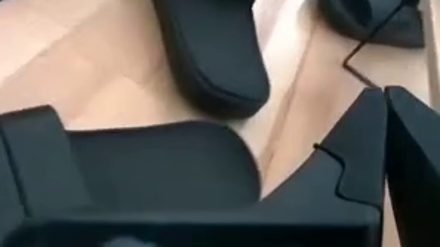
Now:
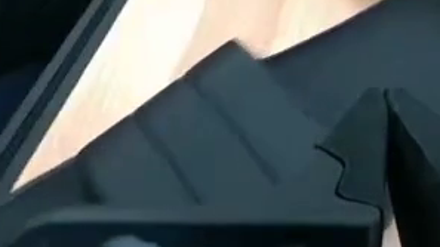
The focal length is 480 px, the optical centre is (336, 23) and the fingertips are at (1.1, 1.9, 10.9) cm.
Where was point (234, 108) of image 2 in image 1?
[28, 162]
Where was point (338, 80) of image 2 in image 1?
[119, 172]
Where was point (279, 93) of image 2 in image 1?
[71, 167]
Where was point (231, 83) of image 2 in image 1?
[32, 141]
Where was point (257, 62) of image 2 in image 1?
[64, 132]
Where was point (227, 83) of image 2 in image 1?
[27, 140]
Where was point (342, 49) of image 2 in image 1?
[135, 150]
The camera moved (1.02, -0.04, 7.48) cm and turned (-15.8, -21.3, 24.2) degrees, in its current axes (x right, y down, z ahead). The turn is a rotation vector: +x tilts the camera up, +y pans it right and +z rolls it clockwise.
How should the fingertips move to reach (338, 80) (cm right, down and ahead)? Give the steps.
In image 1: (119, 172)
Lens distortion: small, but the point shifts too little to triangulate reliably
Depth ≈ 24.1 cm
Right of the camera = (x − centre x) × depth / focal length = (338 − 336) × 24.1 / 480 = 0.1 cm
Down from the camera = (y − centre y) × depth / focal length = (80 − 23) × 24.1 / 480 = 2.9 cm
Offset = (right, down, depth) − fingertips = (0.1, 2.9, 24.1) − (1.1, 1.9, 10.9) = (-1.0, 1.0, 13.2) cm
Would closing now pinch that exact spot? no
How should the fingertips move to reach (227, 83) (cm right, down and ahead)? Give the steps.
In image 1: (27, 140)
Lens distortion: small
Corrected for the turn = (27, 140) rotated by (15.8, 21.3, -24.2) degrees = (278, 64)
Disparity in x = 278 − 227 = 51 px
Pixels from centre = 278 − 336 = -58 px
Depth = (focal length × move right − pixels from centre × move ahead) / disparity = (480 × 1.02 − (-58) × 7.48) / 51 = (489.6 − (-433.84)) / 51 = 923.44 / 51 = 18.1 cm
Right of the camera = (x − centre x) × depth / focal length = (227 − 336) × 18.1 / 480 = -4.1 cm
Down from the camera = (y − centre y) × depth / focal length = (83 − 23) × 18.1 / 480 = 2.3 cm
Offset = (right, down, depth) − fingertips = (-4.1, 2.3, 18.1) − (1.1, 1.9, 10.9) = (-5.2, 0.4, 7.2) cm
Would closing now pinch that exact spot? no
